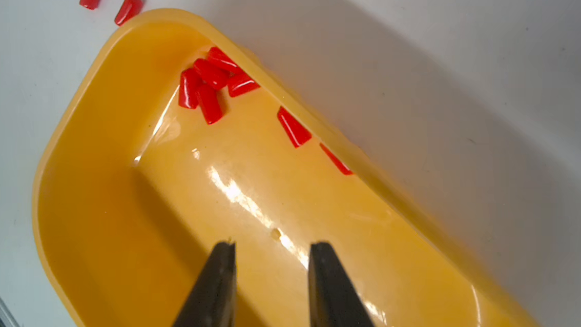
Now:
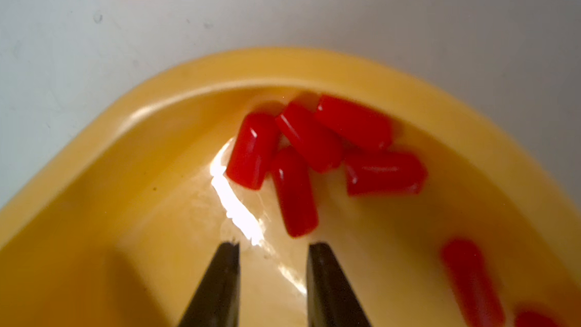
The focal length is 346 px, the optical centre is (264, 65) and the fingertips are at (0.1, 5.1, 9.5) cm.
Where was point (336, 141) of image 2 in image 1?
[224, 73]
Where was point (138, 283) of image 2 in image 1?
[149, 185]
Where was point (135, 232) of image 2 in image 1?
[142, 153]
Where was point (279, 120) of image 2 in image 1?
[196, 69]
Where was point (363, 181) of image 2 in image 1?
[237, 89]
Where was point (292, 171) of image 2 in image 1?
[206, 93]
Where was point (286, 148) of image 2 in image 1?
[202, 83]
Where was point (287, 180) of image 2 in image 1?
[205, 99]
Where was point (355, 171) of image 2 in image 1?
[233, 86]
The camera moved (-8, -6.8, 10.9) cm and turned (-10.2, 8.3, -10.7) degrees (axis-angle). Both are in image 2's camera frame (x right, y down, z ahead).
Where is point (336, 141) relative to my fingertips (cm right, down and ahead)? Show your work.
In image 1: (224, 73)
Lens distortion: small
With the camera's turn undone = (224, 73) rotated by (10.2, -8.3, 10.7) degrees = (176, -2)
Disparity in x = 176 − 336 = -160 px
Pixels from centre = 176 − 264 = -88 px
Depth = (focal length × move right − pixels from centre × move ahead) / disparity = (346 × (-8) − (-88) × 10.9) / (-160) = (-2768 − (-959.2)) / (-160) = -1808.8 / (-160) = 11.3 cm
Right of the camera ≈ 2.4 cm
Down from the camera ≈ 2.3 cm
From the fingertips = (right, down, depth) − fingertips = (2.4, 2.3, 11.3) − (0.1, 5.1, 9.5) = (2.3, -2.8, 1.8) cm
Between the fingers? no
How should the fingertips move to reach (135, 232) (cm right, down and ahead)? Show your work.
In image 1: (142, 153)
Lens distortion: small
With the camera's turn undone = (142, 153) rotated by (10.2, -8.3, 10.7) degrees = (77, 64)
Disparity in y = 64 − 232 = -168 px
Pixels from centre = 64 − 65 = -1 px
Depth = (focal length × move down − pixels from centre × move ahead) / disparity = (346 × (-6.8) − (-1) × 10.9) / (-168) = (-2352.8 − (-10.9)) / (-168) = -2341.9 / (-168) = 13.9 cm
Right of the camera ≈ -5.2 cm
Down from the camera ≈ 6.3 cm
From the fingertips = (right, down, depth) − fingertips = (-5.2, 6.3, 13.9) − (0.1, 5.1, 9.5) = (-5.3, 1.2, 4.4) cm
Between the fingers? no
